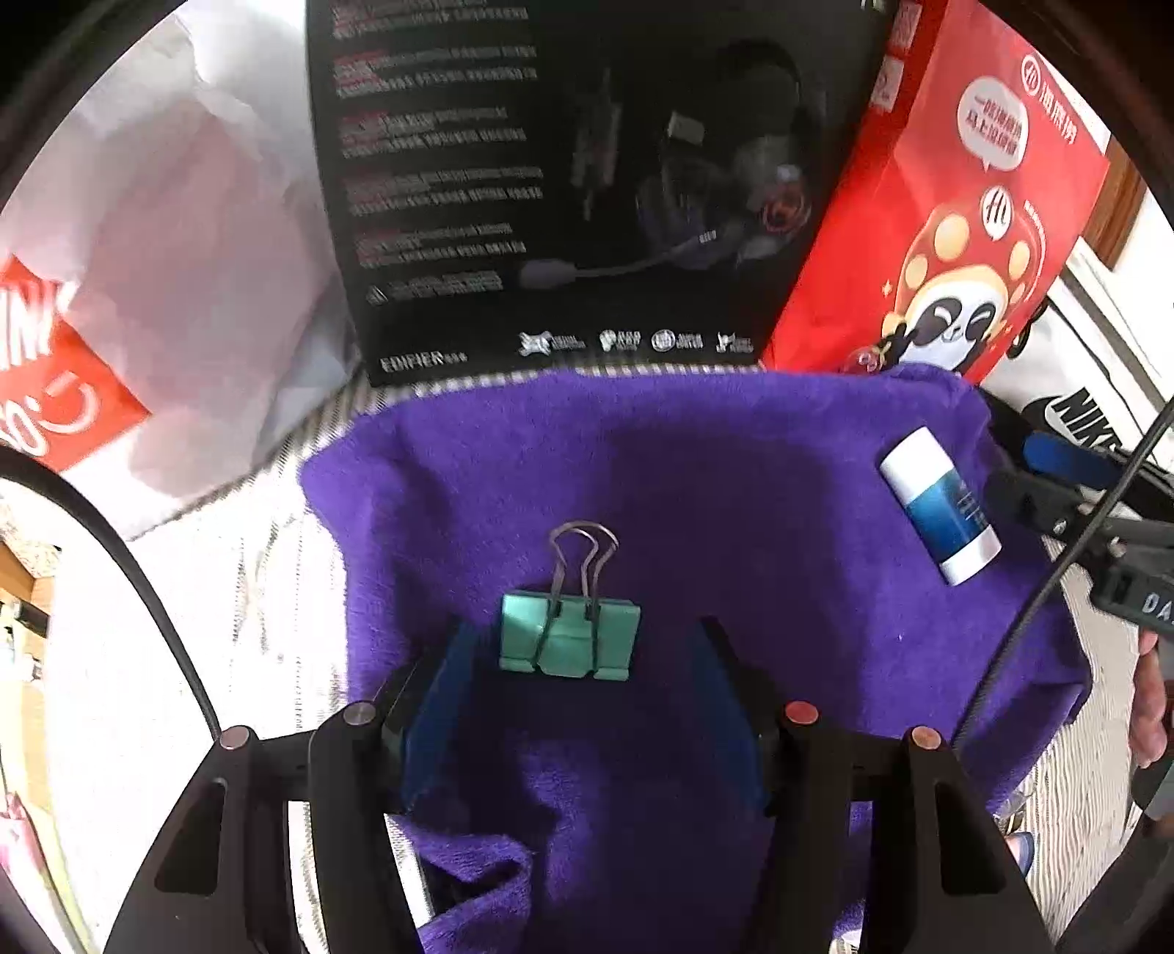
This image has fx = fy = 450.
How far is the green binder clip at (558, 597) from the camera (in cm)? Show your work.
Actual size ≈ 3.8 cm
Endpoints: (507, 594), (634, 603)
Apparent size = sqrt((634 - 507)^2 + (603 - 594)^2) = 127 px
Distance = focal length * actual size / apparent size = 450 * 3.8 / 127 = 13.5 cm
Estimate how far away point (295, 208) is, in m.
0.110
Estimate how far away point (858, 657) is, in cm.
15.0
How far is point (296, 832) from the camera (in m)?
0.102
